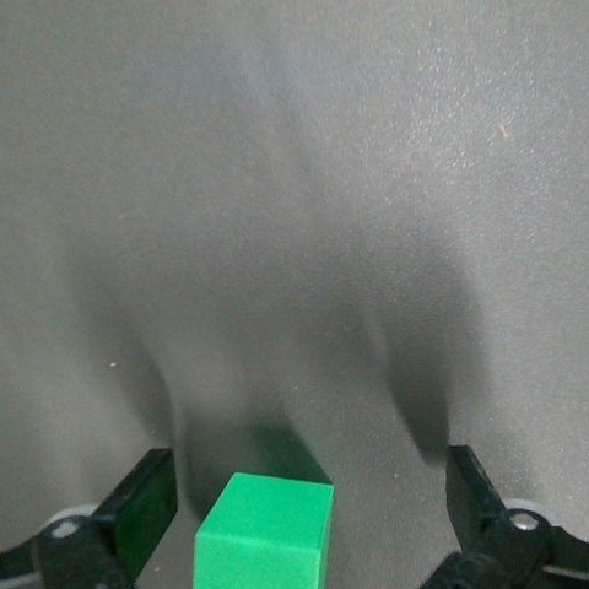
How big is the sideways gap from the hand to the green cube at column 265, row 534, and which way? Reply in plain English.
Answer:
Maybe 1.1 centimetres to the left.
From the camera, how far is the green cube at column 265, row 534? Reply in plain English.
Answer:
About 12.9 centimetres from the camera.
